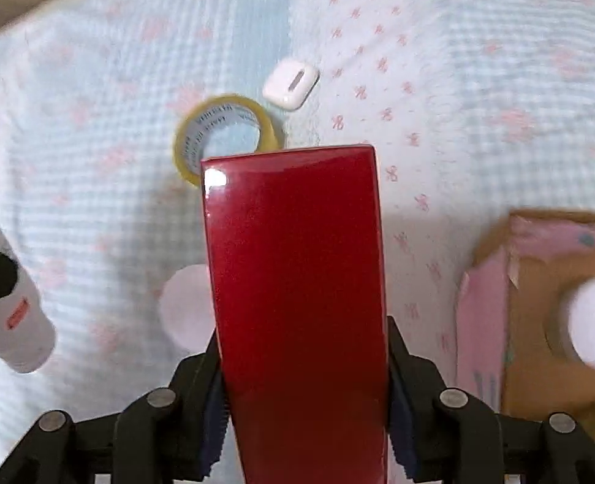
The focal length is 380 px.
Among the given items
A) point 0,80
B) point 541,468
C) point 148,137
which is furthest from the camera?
point 0,80

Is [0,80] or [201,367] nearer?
[201,367]

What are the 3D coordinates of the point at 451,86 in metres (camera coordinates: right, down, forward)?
(0.148, -0.147, 0.316)

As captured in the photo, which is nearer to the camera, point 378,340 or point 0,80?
point 378,340

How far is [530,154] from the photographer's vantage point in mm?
286

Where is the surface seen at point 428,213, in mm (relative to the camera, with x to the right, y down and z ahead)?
(109, -23, 299)

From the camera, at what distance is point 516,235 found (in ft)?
0.655

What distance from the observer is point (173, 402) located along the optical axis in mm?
72

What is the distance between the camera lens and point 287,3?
376 millimetres

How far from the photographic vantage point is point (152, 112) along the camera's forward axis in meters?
0.375

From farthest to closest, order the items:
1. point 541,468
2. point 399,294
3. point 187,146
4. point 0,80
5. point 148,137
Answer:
point 0,80 → point 148,137 → point 187,146 → point 399,294 → point 541,468

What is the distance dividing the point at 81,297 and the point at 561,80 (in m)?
0.550

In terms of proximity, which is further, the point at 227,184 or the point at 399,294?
the point at 399,294

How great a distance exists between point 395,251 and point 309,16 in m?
0.276

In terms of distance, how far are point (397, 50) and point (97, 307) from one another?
399 millimetres

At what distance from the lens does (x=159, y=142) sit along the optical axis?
0.364 metres

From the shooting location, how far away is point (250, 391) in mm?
85

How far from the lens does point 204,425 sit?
0.070 m

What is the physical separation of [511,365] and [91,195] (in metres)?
0.439

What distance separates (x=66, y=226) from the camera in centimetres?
36.5

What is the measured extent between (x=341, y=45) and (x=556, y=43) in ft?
0.816

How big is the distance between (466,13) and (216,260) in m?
0.410

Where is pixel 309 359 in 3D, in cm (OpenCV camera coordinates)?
(0.3, 2.7, 8.3)
